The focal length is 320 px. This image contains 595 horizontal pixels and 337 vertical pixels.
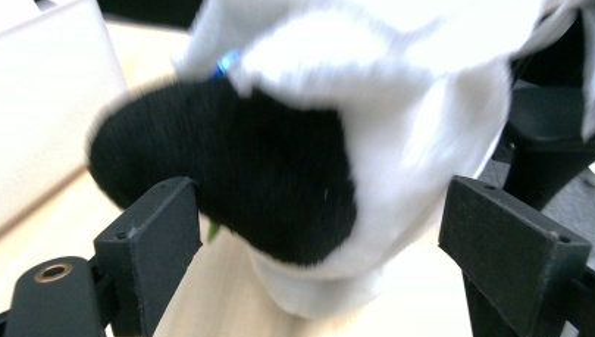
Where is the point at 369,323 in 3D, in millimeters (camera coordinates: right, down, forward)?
(55, 117, 241)

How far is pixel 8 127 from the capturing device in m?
0.232

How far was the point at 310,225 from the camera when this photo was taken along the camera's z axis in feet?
0.393

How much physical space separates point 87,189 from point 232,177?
0.256 metres

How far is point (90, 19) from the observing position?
259mm

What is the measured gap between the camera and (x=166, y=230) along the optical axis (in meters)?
0.078

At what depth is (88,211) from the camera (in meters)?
0.285

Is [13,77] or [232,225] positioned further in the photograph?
[13,77]

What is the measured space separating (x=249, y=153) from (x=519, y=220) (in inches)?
3.14

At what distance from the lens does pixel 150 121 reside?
9.4 cm

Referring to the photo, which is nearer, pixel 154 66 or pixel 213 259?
pixel 213 259

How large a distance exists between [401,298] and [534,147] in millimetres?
233

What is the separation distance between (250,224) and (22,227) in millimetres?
268

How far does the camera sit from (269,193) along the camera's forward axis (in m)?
0.115

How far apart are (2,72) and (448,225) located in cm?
28.9

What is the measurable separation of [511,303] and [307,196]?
0.066 metres

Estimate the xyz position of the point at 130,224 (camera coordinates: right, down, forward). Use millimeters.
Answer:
(-37, 12, 69)

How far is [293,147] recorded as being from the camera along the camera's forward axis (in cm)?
11.0

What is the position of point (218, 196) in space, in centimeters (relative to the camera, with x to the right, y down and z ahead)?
(-2.5, 0.9, 9.9)

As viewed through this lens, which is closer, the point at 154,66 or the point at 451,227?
the point at 451,227

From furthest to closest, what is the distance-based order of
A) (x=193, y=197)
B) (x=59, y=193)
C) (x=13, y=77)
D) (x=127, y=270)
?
(x=59, y=193), (x=13, y=77), (x=193, y=197), (x=127, y=270)

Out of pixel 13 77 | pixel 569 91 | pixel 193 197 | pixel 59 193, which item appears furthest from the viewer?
pixel 569 91

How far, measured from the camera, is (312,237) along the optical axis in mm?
122
